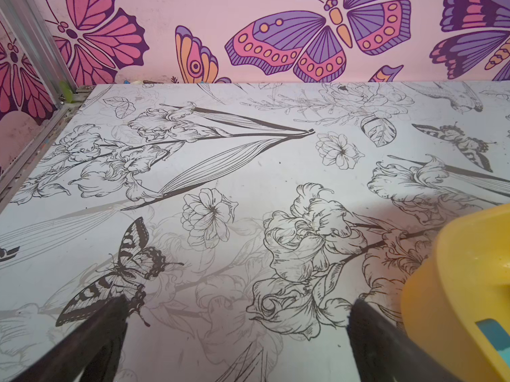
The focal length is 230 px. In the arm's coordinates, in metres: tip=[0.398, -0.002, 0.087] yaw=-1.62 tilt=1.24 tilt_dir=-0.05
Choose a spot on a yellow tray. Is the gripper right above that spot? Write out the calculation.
Yellow tray: pixel (496, 272)
Where the gripper would land: (243, 352)
Offset right in the picture ≈ 0.205 m
Offset up in the picture ≈ 0.049 m
Picture right, in the arm's axes = (cos(yaw), sin(yaw)) = (cos(-1.62), sin(-1.62)) = (-0.049, -0.999)
Picture up, in the arm's axes = (-sin(yaw), cos(yaw)) = (0.999, -0.049)
Move = offset right * picture right + offset up * picture up = 0.205 * (-0.049, -0.999) + 0.049 * (0.999, -0.049) = (0.039, -0.207) m
Goal = tip + move = (0.398, -0.002) + (0.039, -0.207) = (0.437, -0.209) m
Length of the move = sqrt(0.039^2 + (-0.207)^2) = 0.211 m
Lined up (within 0.02 m)? 0.211 >= 0.02, so no
